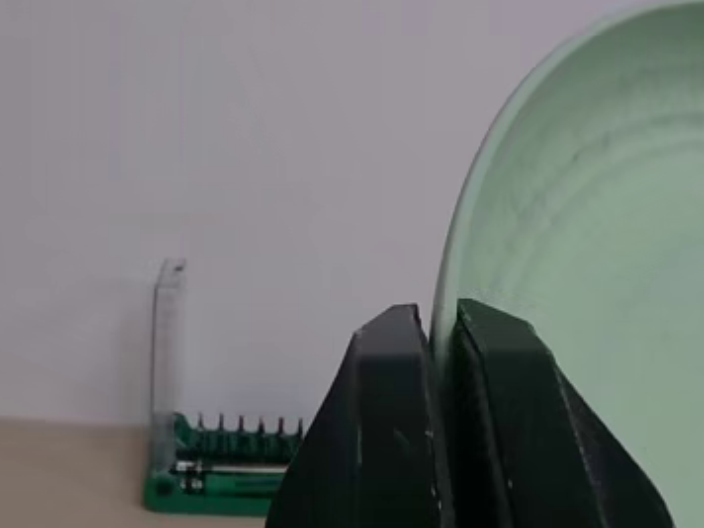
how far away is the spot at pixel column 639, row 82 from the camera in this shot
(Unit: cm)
14.4 centimetres from the camera.

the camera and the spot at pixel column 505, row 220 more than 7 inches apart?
Nope.

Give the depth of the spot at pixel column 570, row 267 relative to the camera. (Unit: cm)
That's 13.3 centimetres.

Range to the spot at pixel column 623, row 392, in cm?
Roughly 12.9 centimetres.

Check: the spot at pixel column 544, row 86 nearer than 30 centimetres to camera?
Yep.

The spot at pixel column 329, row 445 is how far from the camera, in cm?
Roughly 6.9 centimetres from the viewpoint.

